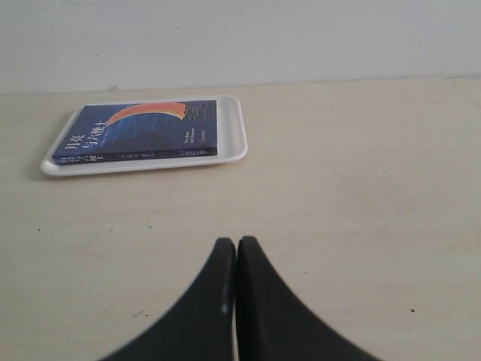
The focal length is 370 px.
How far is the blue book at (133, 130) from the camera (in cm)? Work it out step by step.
Actual size ≈ 21.0 cm
Opposite edges: (65, 135), (216, 126)
Size in the image = √((216 − 65)² + (135 − 126)²) = 151 px
Distance from the camera = focal length × actual size ÷ size in the image = 370 × 21.0 ÷ 151 = 51.5 cm
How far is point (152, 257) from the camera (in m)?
0.35
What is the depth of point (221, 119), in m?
0.56
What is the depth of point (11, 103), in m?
0.65
